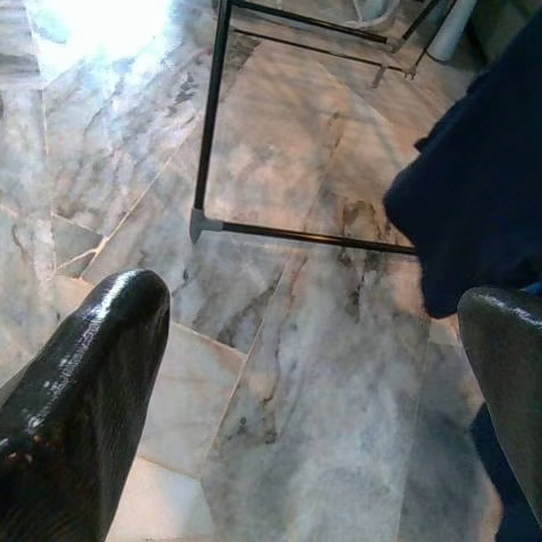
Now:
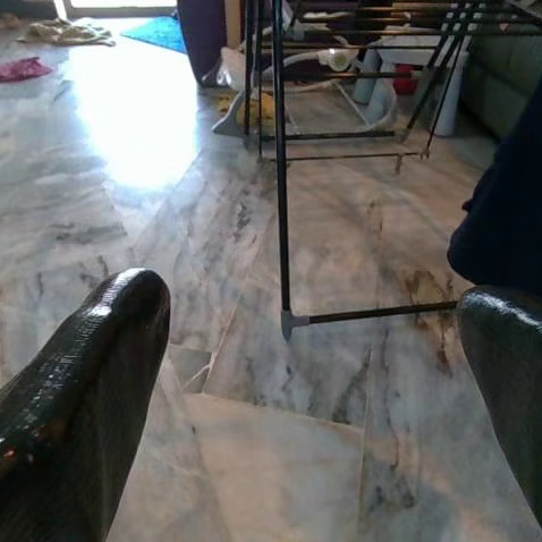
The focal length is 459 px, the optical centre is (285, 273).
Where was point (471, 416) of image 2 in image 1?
[363, 366]
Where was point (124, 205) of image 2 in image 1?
[44, 36]
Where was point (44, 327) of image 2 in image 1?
out of view
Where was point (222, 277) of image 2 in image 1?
[141, 153]
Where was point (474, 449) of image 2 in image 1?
[355, 399]
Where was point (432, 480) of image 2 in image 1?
[301, 421]
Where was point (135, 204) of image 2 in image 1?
[59, 39]
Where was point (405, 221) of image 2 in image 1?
[365, 144]
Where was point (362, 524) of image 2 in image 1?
[215, 451]
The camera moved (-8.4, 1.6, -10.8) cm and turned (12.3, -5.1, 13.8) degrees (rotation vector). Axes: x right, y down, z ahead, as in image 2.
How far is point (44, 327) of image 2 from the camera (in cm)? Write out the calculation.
Match in image 1: out of view, so can't triangulate
Depth by eye ≈ 93.4 cm
